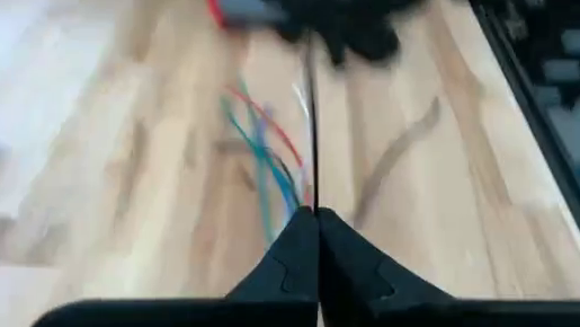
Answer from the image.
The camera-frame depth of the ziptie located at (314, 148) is 27.7 centimeters.
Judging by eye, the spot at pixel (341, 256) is 7.7 centimeters from the camera.
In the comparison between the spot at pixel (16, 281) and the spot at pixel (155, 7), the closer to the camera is the spot at pixel (16, 281).
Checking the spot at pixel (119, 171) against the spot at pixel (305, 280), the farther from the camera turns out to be the spot at pixel (119, 171).
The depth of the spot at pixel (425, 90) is 31.9 centimeters.
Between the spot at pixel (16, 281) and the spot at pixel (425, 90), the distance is 32.7 centimeters.
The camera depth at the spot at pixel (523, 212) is 24.5 centimeters.
